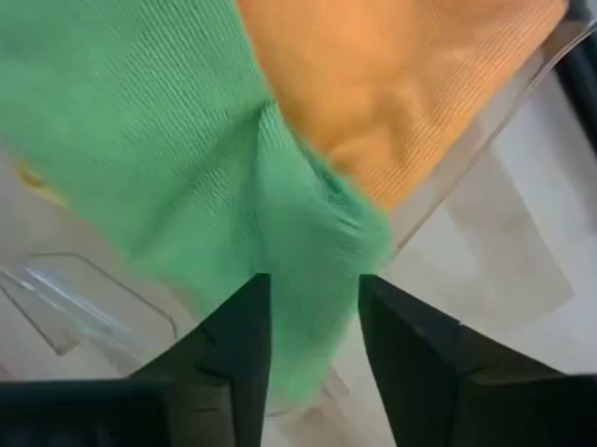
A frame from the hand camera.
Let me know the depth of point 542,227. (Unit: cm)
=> 26.8 centimetres
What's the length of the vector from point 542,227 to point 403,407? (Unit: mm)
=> 237 millimetres
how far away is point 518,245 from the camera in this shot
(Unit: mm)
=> 269 millimetres
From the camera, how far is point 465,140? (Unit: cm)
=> 25.3 centimetres
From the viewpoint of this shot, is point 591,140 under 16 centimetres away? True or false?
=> false
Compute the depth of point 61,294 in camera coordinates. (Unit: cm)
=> 25.5 centimetres
